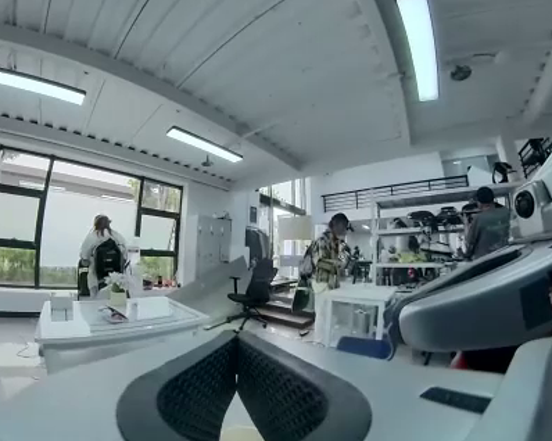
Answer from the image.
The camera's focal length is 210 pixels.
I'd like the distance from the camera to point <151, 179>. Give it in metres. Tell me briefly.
About 3.71 metres.

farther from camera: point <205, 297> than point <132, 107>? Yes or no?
Yes

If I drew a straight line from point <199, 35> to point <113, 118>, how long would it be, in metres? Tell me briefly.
1.77 metres or so.

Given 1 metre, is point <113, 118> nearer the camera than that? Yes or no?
No

